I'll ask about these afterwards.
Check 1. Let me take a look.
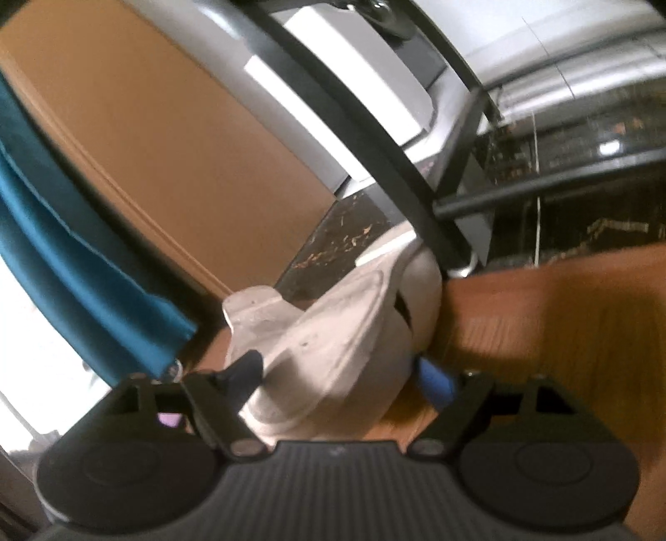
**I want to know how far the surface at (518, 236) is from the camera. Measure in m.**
It's about 0.195 m away.

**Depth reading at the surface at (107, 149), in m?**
Depth: 0.363 m.

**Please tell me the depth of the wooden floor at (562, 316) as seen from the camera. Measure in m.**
Maybe 0.131 m.

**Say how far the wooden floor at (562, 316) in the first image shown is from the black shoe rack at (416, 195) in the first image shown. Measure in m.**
That's roughly 0.114 m.

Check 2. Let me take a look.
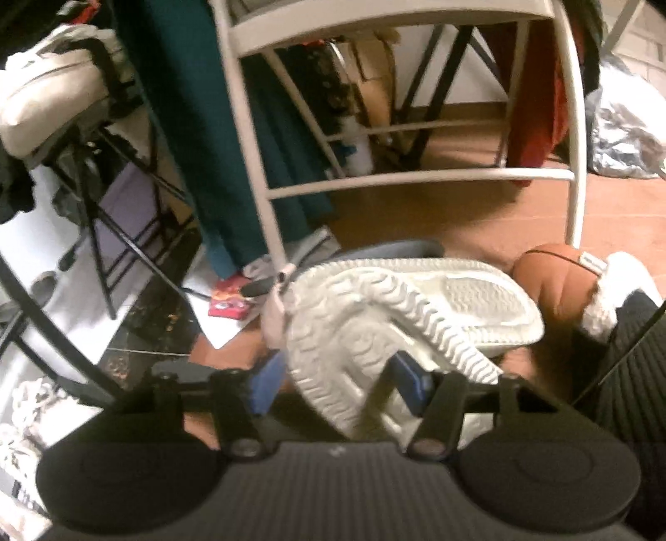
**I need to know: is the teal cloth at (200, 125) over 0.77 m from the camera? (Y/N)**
N.

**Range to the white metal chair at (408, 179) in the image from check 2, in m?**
Close to 0.339 m.

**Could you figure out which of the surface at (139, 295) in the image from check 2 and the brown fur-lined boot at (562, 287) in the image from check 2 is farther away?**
That would be the surface at (139, 295) in the image from check 2.

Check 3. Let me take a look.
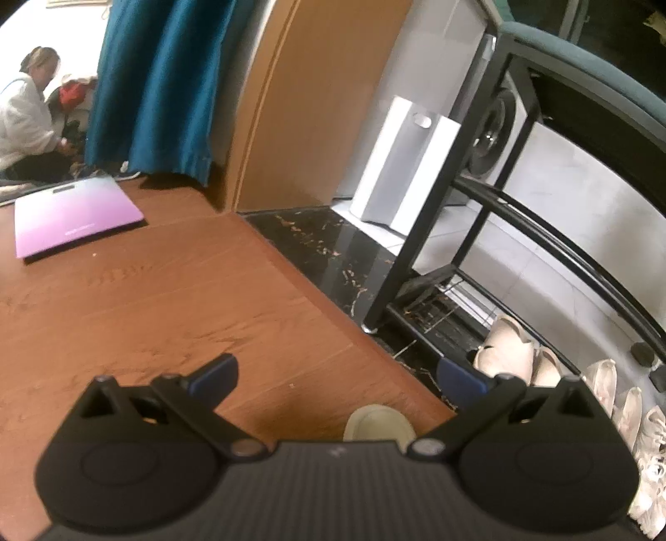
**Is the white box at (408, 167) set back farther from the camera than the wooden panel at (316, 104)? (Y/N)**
Y.

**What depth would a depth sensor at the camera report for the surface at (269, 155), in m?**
Its depth is about 0.573 m.

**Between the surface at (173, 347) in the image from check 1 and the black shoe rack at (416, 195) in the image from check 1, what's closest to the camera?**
The black shoe rack at (416, 195) in the image from check 1, by the look of it.

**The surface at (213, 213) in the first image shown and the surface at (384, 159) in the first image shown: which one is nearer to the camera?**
It's the surface at (384, 159) in the first image shown.

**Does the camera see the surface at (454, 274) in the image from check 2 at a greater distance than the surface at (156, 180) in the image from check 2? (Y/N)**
N.

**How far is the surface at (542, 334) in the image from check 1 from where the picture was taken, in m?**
Approximately 0.135 m.

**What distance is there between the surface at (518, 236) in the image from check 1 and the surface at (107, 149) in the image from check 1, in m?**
Roughly 0.562 m in a straight line.

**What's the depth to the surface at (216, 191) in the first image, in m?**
The camera is 0.474 m from the surface at (216, 191) in the first image.

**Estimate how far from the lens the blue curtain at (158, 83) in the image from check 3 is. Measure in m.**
0.424 m from the camera.

